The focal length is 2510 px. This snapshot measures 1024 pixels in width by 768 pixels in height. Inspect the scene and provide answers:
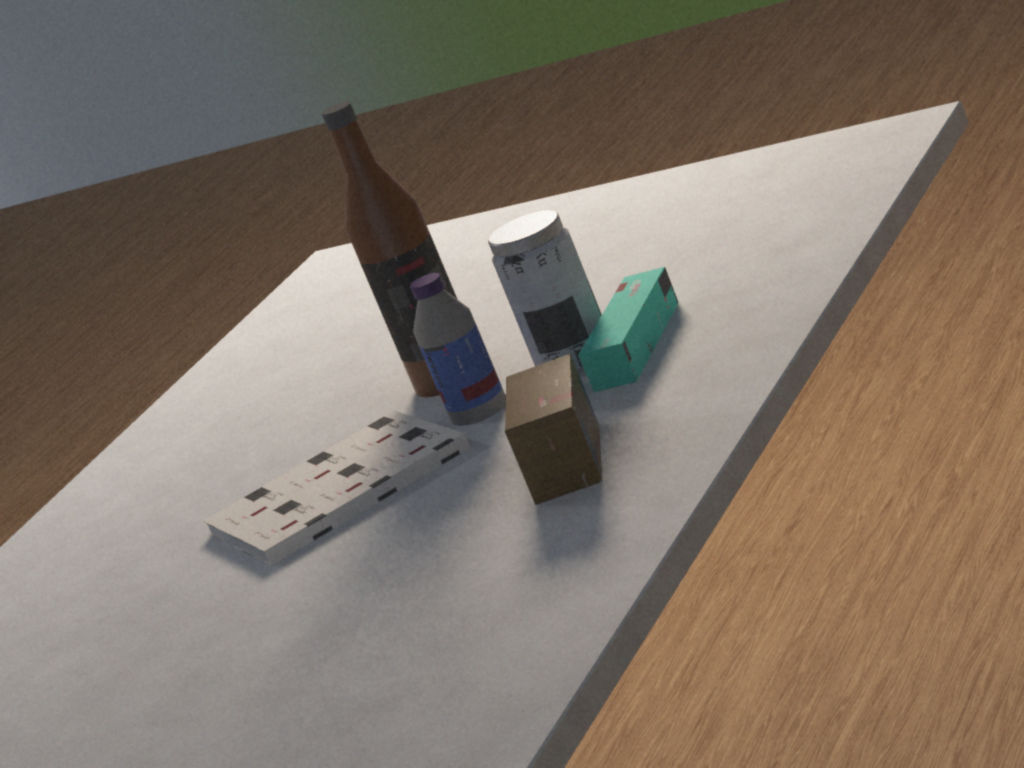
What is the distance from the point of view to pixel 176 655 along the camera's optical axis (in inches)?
84.65

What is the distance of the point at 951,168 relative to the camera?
17.016ft

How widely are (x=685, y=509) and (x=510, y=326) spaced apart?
24.49 inches

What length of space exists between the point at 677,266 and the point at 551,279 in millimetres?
253

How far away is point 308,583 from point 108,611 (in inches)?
9.03

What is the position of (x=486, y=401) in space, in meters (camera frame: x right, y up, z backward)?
(-0.024, -0.017, -2.387)

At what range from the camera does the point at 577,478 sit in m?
2.144

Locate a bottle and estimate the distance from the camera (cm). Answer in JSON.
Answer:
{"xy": [386, 240], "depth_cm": 244.3}

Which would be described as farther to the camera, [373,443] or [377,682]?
[373,443]

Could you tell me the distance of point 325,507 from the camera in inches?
90.25

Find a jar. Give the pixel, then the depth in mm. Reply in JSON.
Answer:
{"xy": [545, 286], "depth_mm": 2374}

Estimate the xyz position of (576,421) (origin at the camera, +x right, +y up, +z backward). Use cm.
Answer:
(5.5, -3.2, -212.5)

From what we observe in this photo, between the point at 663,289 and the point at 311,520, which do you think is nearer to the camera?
the point at 311,520

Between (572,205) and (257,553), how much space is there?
799mm

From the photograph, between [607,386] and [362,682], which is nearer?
[362,682]

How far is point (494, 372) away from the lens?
2.398 meters

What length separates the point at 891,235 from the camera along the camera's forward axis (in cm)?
249.1

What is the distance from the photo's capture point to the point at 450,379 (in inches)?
93.59

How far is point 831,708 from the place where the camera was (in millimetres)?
3372
